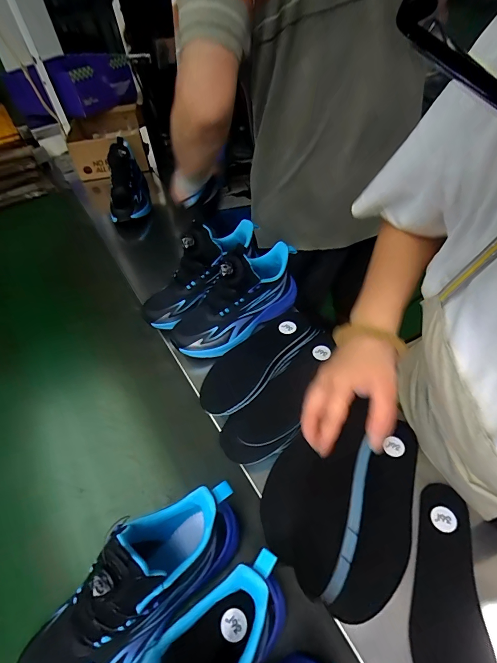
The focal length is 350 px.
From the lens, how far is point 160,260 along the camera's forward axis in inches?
37.11

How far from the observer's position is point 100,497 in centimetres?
49.3

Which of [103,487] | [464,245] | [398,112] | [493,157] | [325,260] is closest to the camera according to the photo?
[493,157]

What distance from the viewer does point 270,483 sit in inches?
16.57

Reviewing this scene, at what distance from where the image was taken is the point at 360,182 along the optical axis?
0.695 metres

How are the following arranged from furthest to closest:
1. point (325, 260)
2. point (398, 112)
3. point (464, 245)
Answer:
point (325, 260) → point (398, 112) → point (464, 245)

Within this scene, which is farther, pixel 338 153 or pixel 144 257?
pixel 144 257

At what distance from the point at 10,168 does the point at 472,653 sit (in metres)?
1.434

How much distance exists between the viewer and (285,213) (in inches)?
29.46

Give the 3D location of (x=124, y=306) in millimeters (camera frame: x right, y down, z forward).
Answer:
(-263, -52, 743)

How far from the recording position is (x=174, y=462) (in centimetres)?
51.5

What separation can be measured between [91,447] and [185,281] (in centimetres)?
31.6

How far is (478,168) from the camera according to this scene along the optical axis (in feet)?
0.726

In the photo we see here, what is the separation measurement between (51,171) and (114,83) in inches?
13.25

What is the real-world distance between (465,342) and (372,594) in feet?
0.970

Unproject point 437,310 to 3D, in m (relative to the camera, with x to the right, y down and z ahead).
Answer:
(0.149, -0.017, 0.276)

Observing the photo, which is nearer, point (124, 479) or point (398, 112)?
point (124, 479)

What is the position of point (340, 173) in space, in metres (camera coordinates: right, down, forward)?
(0.178, -0.304, 0.678)

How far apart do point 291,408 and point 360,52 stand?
1.803ft

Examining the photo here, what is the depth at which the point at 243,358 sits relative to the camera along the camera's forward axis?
0.540 meters

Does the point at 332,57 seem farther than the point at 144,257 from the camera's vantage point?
No

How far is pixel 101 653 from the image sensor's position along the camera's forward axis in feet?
1.104

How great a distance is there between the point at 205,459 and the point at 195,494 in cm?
12.6
